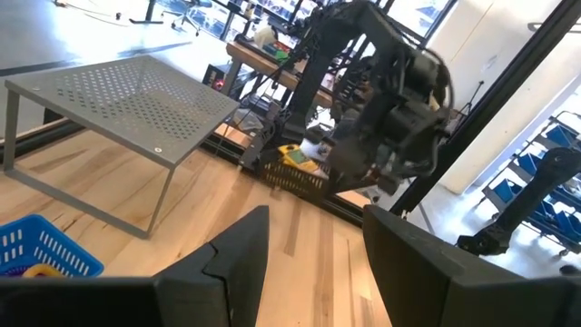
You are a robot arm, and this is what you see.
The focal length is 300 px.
> How far am I from the blue basket @ (34, 244), measured at the fingertips?
A. 0.408 m
B. 0.203 m
C. 0.820 m
D. 1.650 m
A.
